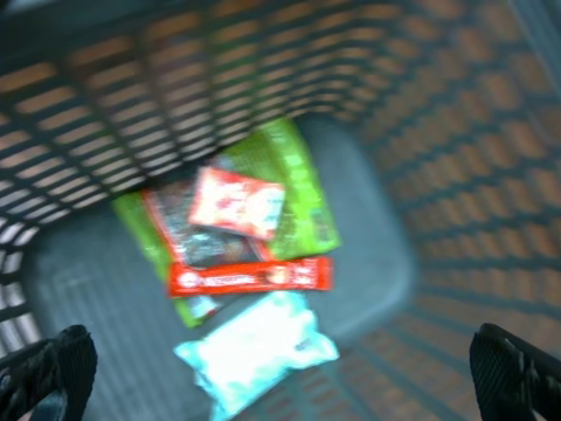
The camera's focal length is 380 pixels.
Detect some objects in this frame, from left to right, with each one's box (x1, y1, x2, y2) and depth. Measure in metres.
green snack bag: [112, 193, 203, 327]; 0.365 m
red stick packet: [168, 256, 332, 298]; 0.377 m
red and white packet: [188, 167, 285, 241]; 0.334 m
green snack bag: [221, 118, 340, 260]; 0.381 m

